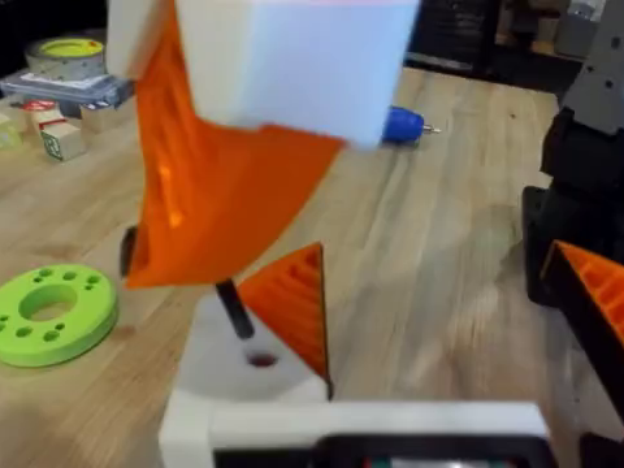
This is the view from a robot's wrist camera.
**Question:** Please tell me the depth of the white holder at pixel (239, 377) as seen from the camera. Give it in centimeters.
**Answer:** The depth is 14.1 cm.

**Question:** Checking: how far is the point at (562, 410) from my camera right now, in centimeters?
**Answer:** Around 32.6 cm.

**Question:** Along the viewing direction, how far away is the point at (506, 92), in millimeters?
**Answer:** The depth is 839 mm.

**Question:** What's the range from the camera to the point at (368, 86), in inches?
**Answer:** Maybe 2.8 in.

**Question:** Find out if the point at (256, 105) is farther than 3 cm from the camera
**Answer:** yes

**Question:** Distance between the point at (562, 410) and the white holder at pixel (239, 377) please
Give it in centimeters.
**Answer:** They're about 28.2 cm apart.

